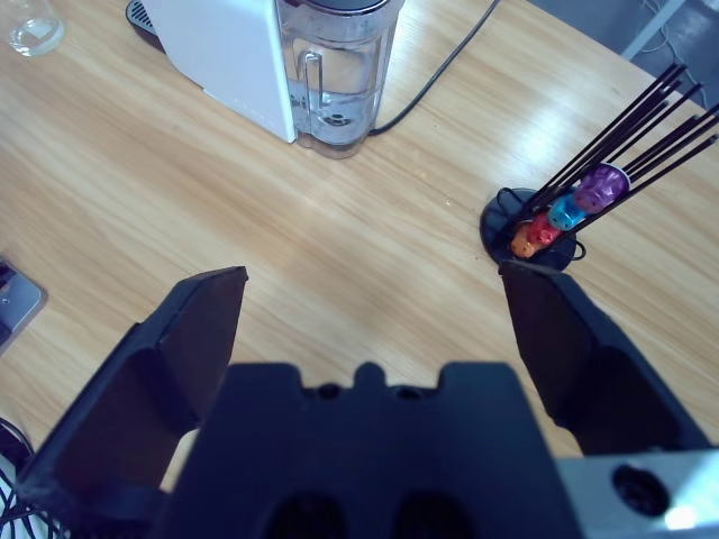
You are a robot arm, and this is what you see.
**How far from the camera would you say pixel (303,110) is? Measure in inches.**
About 13.2 inches.

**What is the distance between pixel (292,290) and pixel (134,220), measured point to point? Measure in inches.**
About 7.0 inches.

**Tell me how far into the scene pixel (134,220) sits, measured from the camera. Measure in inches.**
About 13.4 inches.

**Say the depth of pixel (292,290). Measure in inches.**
About 13.3 inches.

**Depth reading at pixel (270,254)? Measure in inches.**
About 13.6 inches.

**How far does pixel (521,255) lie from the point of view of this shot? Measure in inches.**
About 13.6 inches.

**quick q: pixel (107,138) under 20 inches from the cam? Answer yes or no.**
Yes.

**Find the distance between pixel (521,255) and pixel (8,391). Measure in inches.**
About 19.7 inches.

